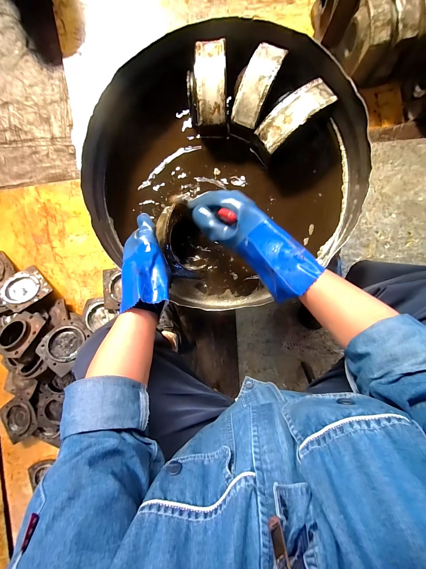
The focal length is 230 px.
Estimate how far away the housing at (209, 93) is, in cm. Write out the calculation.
Endpoints: (205, 40), (207, 136)
Real size: about 20.6 cm
Size in pixels = sqrt((207 - 205)^2 + (136 - 40)^2) = 96 px
Distance from the camera = focal length * real size / size in pixels = 230 * 20.6 / 96 = 49.4 cm
